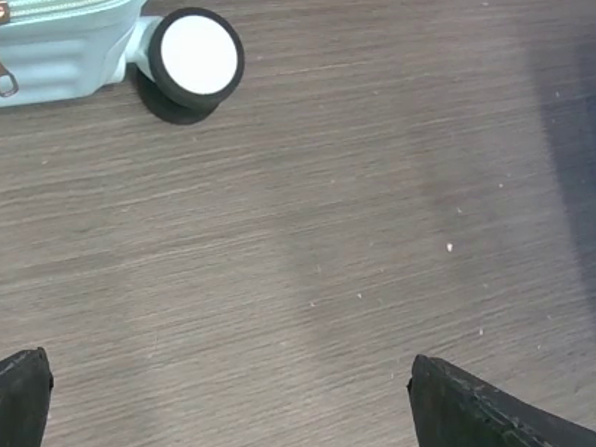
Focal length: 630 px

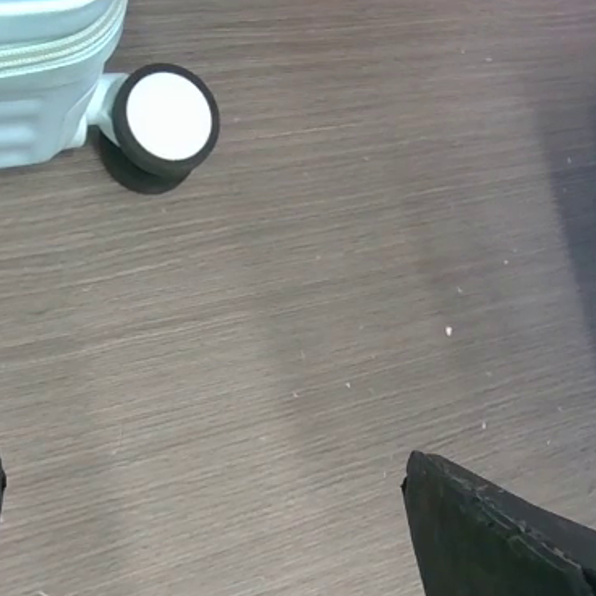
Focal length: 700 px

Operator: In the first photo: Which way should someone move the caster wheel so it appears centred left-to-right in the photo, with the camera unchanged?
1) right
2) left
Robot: 1
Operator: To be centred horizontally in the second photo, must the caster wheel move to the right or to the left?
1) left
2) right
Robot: 2
